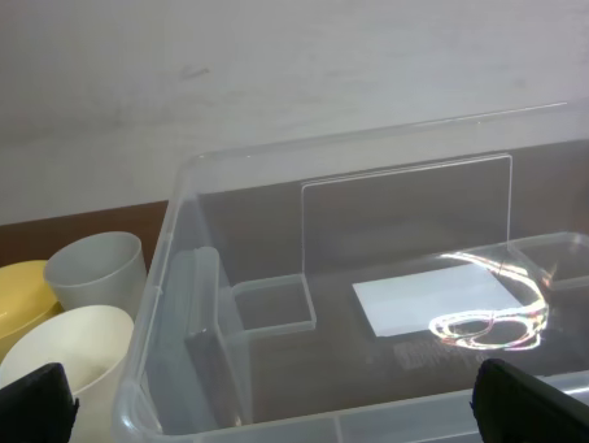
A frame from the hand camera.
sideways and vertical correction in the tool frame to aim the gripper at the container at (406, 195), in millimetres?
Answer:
Right by 113 mm, then down by 61 mm.
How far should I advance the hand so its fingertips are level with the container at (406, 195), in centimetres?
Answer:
28.0 cm.
